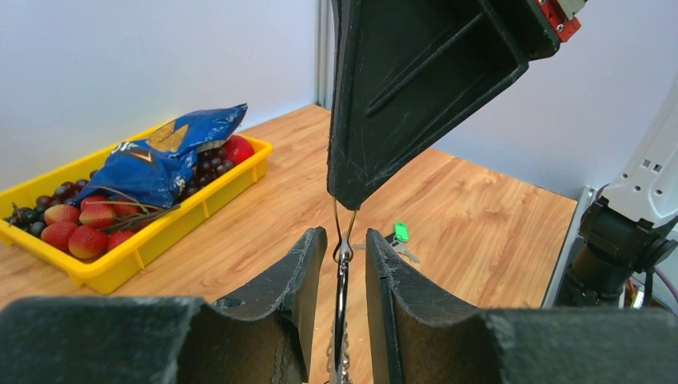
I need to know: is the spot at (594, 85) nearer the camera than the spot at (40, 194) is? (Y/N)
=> N
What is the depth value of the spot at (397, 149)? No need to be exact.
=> roughly 13 centimetres
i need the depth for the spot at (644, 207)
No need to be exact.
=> roughly 38 centimetres
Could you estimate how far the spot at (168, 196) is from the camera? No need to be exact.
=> roughly 47 centimetres
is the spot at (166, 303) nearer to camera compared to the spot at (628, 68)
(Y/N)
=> Y
